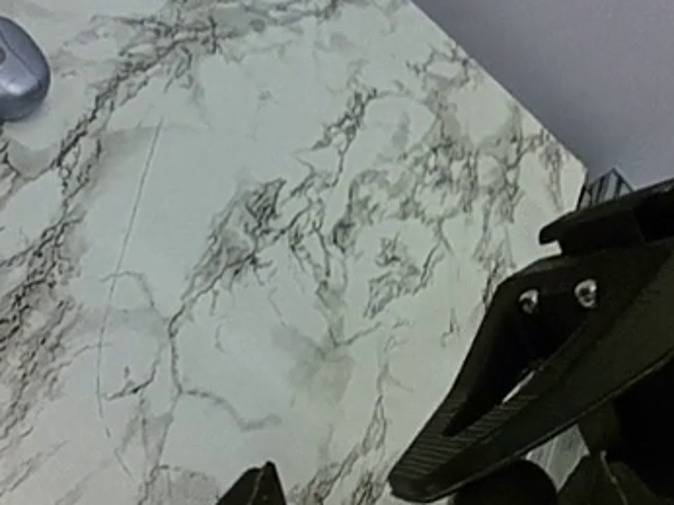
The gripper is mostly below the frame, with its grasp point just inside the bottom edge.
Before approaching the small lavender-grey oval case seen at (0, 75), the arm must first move 9 inches to the left and 0 inches up.
